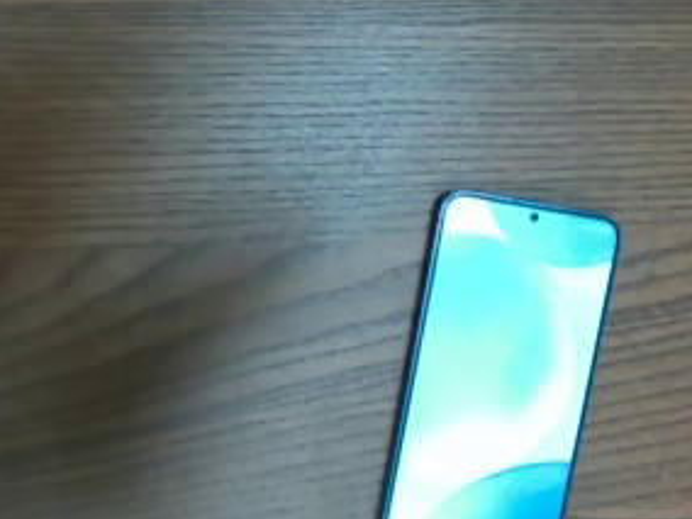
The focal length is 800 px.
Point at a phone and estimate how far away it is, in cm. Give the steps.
Location: (525, 254)
Edge pixels: (408, 380), (583, 412)
Apparent span = √((583 − 408)² + (412 − 380)²) = 178 px
Physical span ≈ 7.4 cm
Depth = focal length × physical span ÷ apparent span = 800 × 7.4 ÷ 178 = 33.3 cm
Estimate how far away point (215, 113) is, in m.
0.297
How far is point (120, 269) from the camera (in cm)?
29.8
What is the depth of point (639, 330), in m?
0.329
